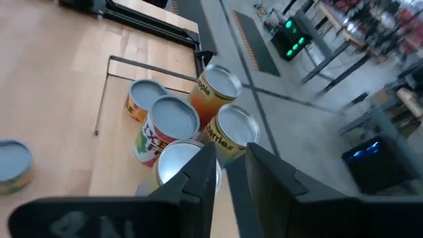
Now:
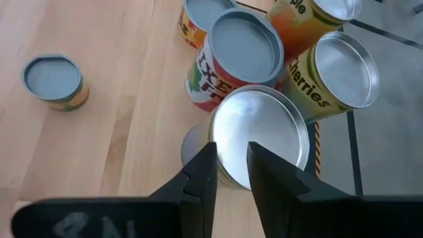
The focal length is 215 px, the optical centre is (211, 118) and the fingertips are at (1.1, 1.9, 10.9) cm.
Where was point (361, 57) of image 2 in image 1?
[247, 116]
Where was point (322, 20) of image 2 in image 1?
[220, 98]
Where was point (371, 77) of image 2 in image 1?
[255, 127]
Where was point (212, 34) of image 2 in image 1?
[152, 111]
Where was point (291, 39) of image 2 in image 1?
[203, 111]
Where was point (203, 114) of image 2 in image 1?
[149, 170]
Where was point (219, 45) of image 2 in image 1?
[158, 118]
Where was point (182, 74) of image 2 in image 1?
[130, 142]
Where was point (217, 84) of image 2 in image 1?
[159, 143]
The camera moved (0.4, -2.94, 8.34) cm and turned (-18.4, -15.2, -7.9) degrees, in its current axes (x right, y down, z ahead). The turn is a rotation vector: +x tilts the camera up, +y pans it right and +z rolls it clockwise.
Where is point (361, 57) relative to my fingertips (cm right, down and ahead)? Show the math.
Same point in image 1: (247, 116)
Lens distortion: small
With the camera's turn undone = (247, 116) rotated by (18.4, 15.2, 7.9) degrees = (319, 51)
Parallax in x = 319 - 361 = -42 px
Pixels from centre = 319 - 211 = 108 px
Depth = (focal length * move right - pixels from centre * move ahead) / parallax = (215 * 0.4 - 108 * 8.34) / (-42) = (86 - 900.72) / (-42) = -814.72 / (-42) = 19.4 cm
Right of the camera ~ 13.8 cm
Down from the camera ~ -5.6 cm
Offset = (right, down, depth) - fingertips = (13.8, -5.6, 19.4) - (1.1, 1.9, 10.9) = (12.7, -7.5, 8.5) cm
Would the fingertips close on that exact spot? no
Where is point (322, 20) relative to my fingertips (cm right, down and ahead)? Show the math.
Same point in image 1: (220, 98)
Lens distortion: small
With the camera's turn undone = (220, 98) rotated by (18.4, 15.2, 7.9) degrees = (291, 26)
Parallax in x = 291 - 322 = -31 px
Pixels from centre = 291 - 211 = 80 px
Depth = (focal length * move right - pixels from centre * move ahead) / parallax = (215 * 0.4 - 80 * 8.34) / (-31) = (86 - 667.2) / (-31) = -581.2 / (-31) = 18.7 cm
Right of the camera ~ 9.8 cm
Down from the camera ~ -8.7 cm
Offset = (right, down, depth) - fingertips = (9.8, -8.7, 18.7) - (1.1, 1.9, 10.9) = (8.7, -10.6, 7.8) cm
Would the fingertips close on that exact spot? no
